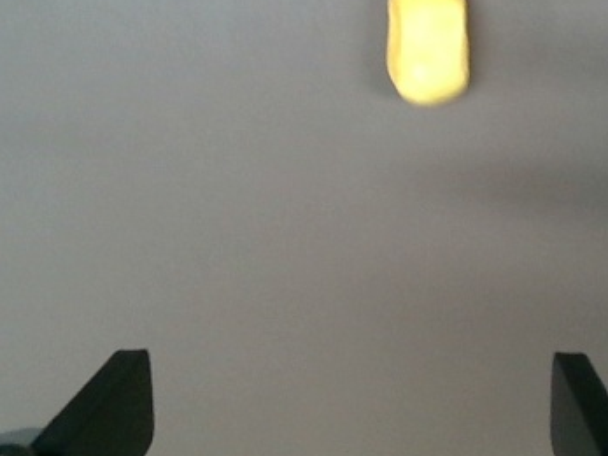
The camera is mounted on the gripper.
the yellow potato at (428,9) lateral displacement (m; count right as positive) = +0.030
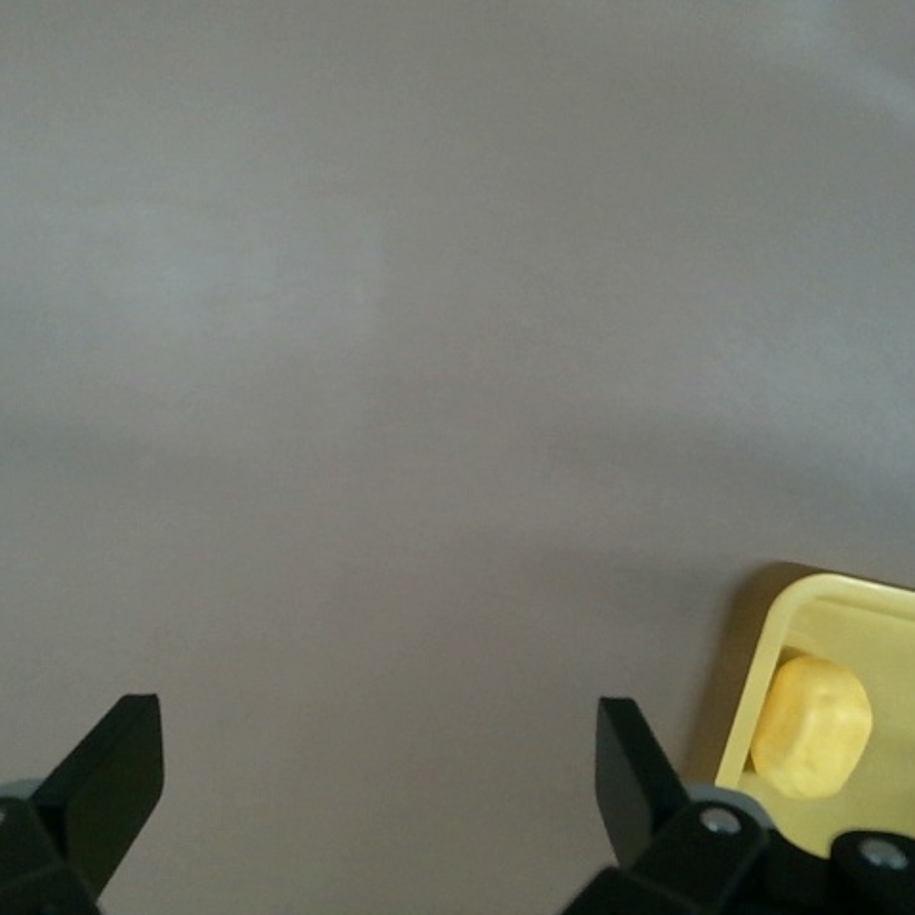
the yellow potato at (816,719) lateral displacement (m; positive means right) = +0.247
